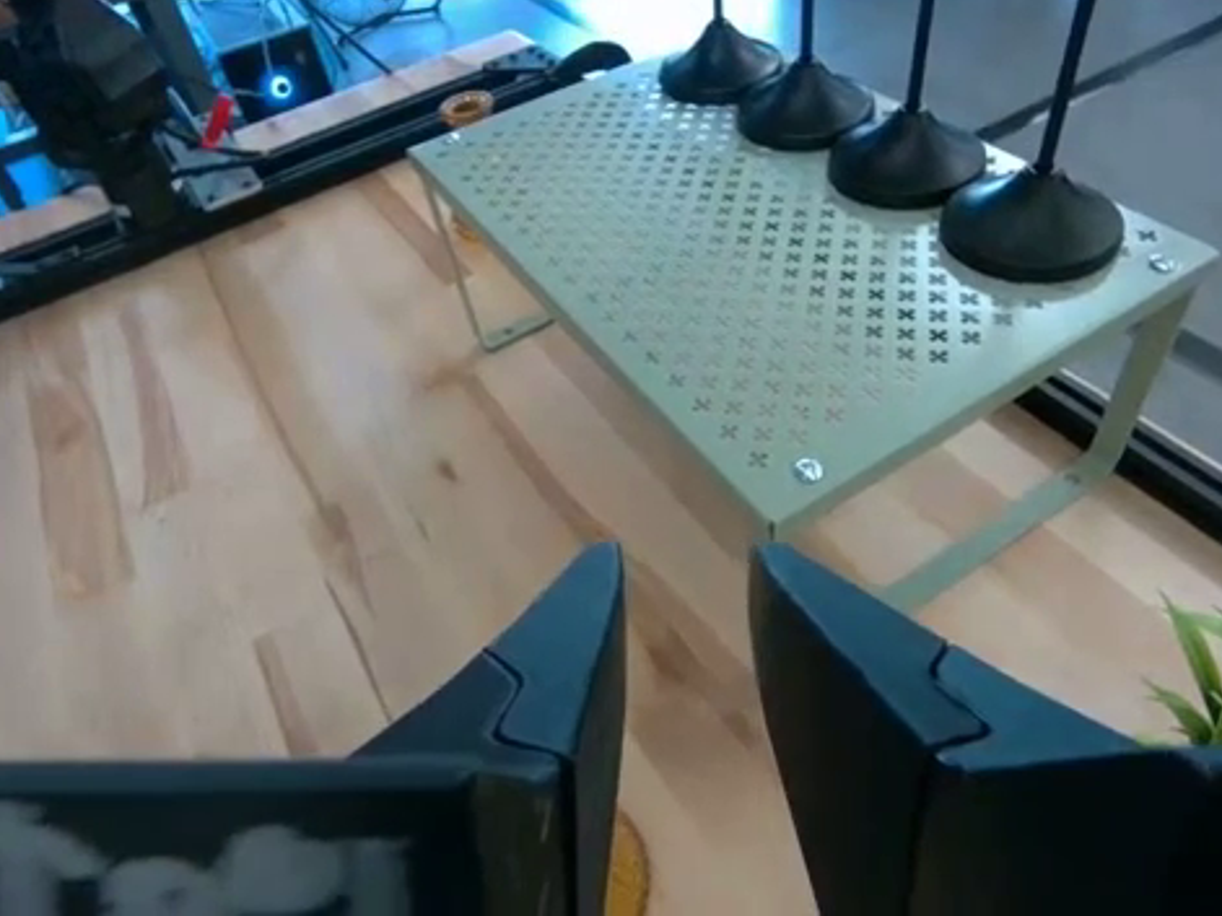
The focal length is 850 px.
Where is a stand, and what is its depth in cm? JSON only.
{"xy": [706, 76], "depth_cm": 44.9}
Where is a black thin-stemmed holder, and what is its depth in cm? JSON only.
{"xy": [1028, 227], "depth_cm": 31.6}
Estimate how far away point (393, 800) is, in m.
0.034
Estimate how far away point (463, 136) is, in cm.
46.1
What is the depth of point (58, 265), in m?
0.652
